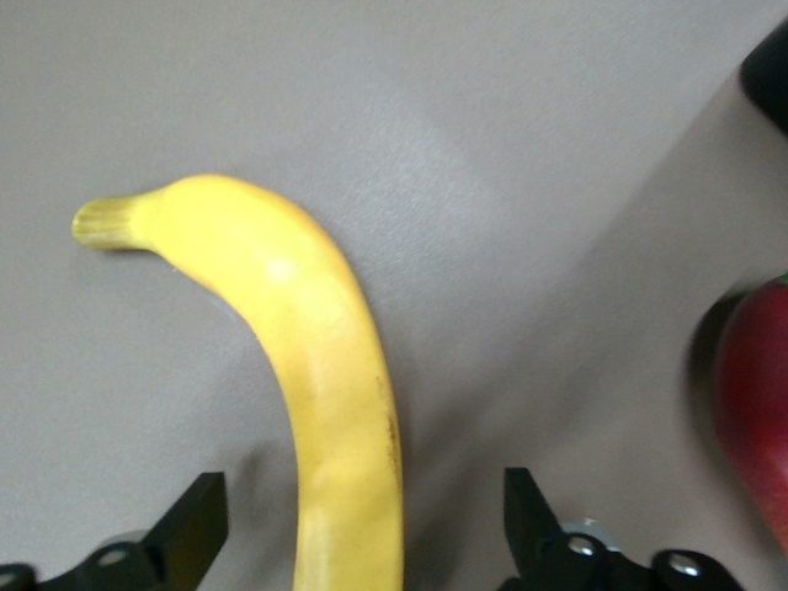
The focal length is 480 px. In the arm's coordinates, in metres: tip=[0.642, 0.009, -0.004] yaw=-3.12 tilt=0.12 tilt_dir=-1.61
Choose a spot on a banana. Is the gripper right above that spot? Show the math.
Banana: at (307, 369)
Where the gripper would land: (367, 481)
Offset right in the image ≈ -0.015 m
Offset up in the image ≈ 0.041 m
Image right, in the arm's axes = (cos(yaw), sin(yaw)) = (cos(-3.12), sin(-3.12)) = (-1.000, -0.022)
Image up, in the arm's axes = (-sin(yaw), cos(yaw)) = (0.022, -1.000)
Move = offset right · image right + offset up · image up = -0.015 · (-1.000, -0.022) + 0.041 · (0.022, -1.000) = (0.016, -0.041) m
Goal = tip + move = (0.642, 0.009) + (0.016, -0.041) = (0.658, -0.032) m
Distance to move = √(0.016² + (-0.041)²) = 0.044 m
Lined up (within 0.02 m)? 0.044 ≥ 0.02, so no
